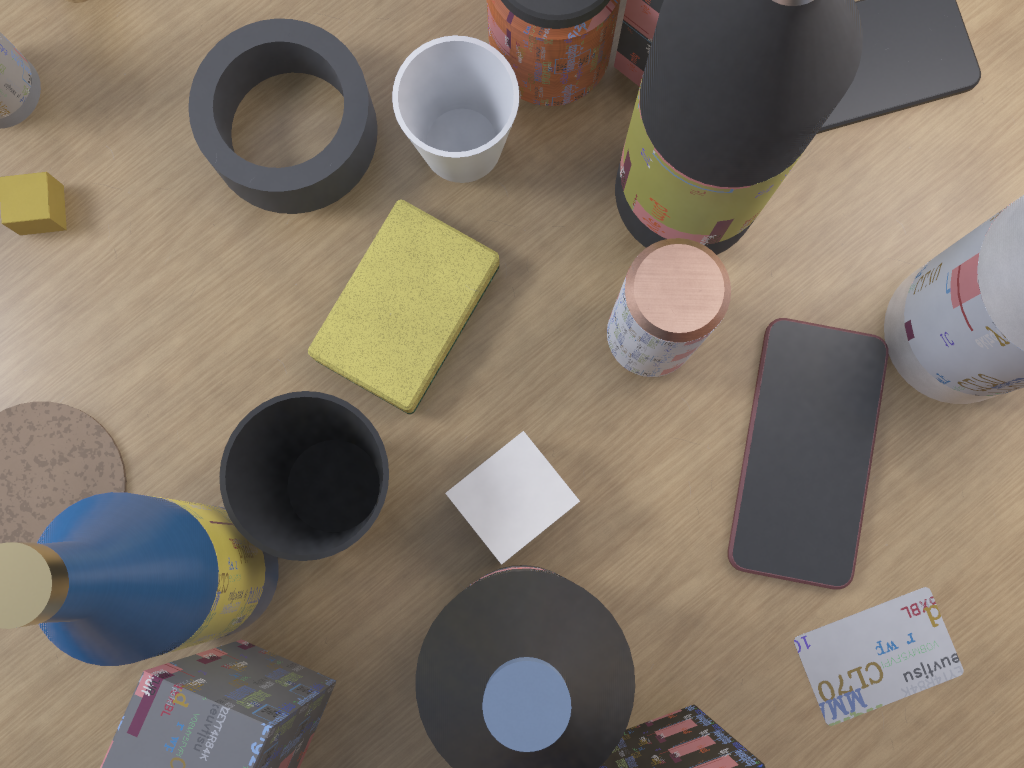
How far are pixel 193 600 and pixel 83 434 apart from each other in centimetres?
23.5

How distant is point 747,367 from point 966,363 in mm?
135

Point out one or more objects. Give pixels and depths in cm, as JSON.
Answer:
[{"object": "sponge", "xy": [405, 306], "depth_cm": 73.3}, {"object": "cup", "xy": [456, 105], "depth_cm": 76.7}]

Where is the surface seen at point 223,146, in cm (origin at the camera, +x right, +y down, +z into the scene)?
(-16.6, -13.7, 72.3)

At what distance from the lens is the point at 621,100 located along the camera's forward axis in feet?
2.545

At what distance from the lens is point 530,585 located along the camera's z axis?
1.631 ft

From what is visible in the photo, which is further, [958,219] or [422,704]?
[958,219]

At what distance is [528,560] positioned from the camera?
739 mm

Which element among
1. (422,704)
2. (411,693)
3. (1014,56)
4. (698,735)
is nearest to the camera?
(422,704)

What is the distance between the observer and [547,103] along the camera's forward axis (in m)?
0.765

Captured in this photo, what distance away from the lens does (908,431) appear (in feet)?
2.454

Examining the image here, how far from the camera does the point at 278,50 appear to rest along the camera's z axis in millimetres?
744

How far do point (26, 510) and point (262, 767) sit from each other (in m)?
0.269

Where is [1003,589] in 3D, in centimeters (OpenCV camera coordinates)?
(28.8, 12.0, 73.6)

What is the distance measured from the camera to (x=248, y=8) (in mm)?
784

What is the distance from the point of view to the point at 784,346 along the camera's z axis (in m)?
0.747

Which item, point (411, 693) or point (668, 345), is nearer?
point (668, 345)
